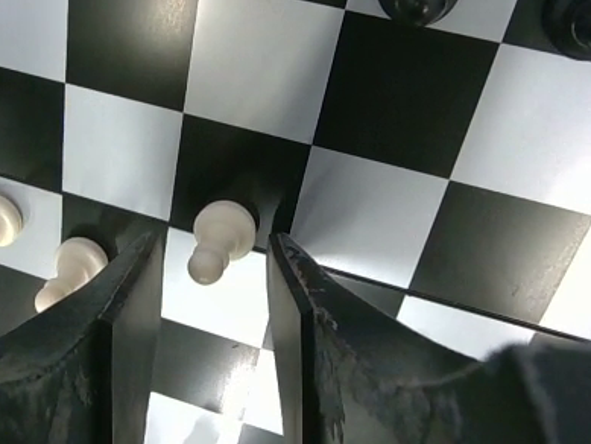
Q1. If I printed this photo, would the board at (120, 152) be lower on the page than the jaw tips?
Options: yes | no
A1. no

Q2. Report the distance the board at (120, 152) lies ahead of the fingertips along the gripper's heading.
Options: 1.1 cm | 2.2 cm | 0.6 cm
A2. 2.2 cm

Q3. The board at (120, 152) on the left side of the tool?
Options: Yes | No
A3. Yes

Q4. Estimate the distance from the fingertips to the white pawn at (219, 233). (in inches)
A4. 0.3 in

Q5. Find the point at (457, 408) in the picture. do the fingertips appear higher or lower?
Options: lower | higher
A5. higher

